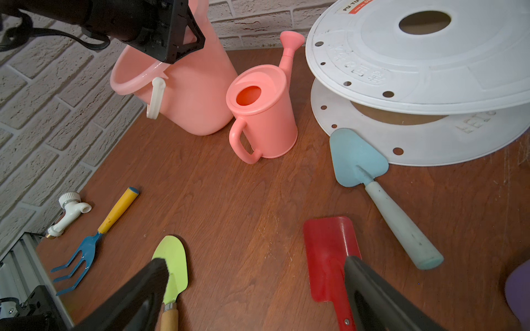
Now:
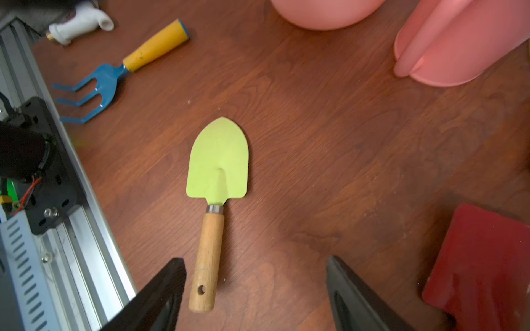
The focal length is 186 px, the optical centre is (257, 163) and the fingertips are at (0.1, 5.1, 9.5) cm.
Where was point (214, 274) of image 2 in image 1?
out of view
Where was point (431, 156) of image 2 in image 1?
[289, 198]
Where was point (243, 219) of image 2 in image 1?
[193, 304]
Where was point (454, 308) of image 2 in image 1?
[328, 295]
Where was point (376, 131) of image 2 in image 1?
[256, 198]
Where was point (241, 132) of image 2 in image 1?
[179, 241]
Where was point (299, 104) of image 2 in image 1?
[211, 203]
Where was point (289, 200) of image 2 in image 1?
[219, 273]
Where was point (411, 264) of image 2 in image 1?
[301, 277]
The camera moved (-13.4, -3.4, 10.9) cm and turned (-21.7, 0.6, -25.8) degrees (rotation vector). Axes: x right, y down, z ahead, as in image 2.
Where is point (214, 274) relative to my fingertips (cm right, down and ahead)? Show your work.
In image 1: out of view, so can't triangulate
Depth by eye ≈ 17.4 cm
Right of the camera ≈ -4.0 cm
Down from the camera ≈ 9.7 cm
Offset = (right, down, depth) − fingertips = (-4.0, 9.7, 17.4) − (0.1, 5.1, 9.5) = (-4.1, 4.6, 7.9) cm
Would the fingertips close on that exact spot? no
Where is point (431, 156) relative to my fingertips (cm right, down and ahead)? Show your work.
In image 1: (289, 198)
Lens distortion: small
Without the rotation = (289, 198) rotated by (21.7, -0.6, 25.8) degrees = (284, 139)
Shift in x = 284 − 431 = -147 px
Pixels from centre = 284 − 257 = 27 px
Depth = (focal length × move right − pixels from centre × move ahead) ÷ shift = (186 × (-13.4) − 27 × 10.9) ÷ (-147) = (-2492.4 − 294.3) ÷ (-147) = -2786.7 ÷ (-147) = 19.0 cm
Right of the camera ≈ 17.9 cm
Down from the camera ≈ -0.6 cm
Offset = (right, down, depth) − fingertips = (17.9, -0.6, 19.0) − (0.1, 5.1, 9.5) = (17.8, -5.7, 9.5) cm
Would the fingertips close on that exact spot? no
